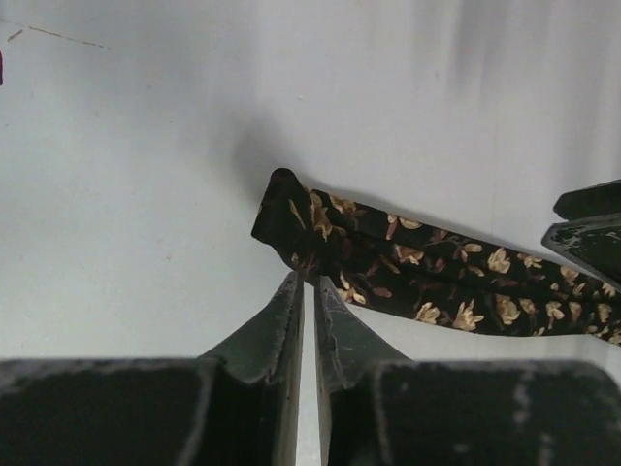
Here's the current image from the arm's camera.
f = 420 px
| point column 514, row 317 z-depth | 0.329 metres |
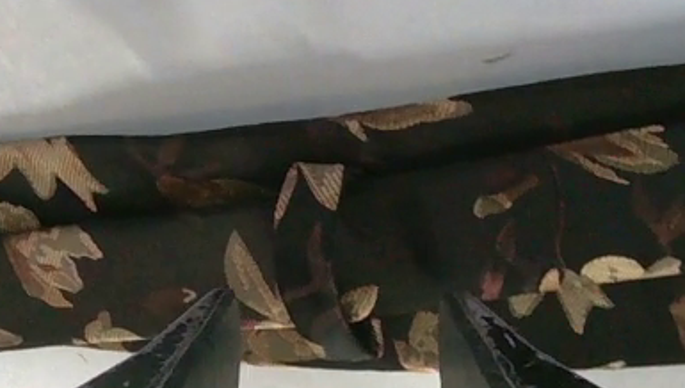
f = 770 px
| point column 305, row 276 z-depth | 0.151 metres |
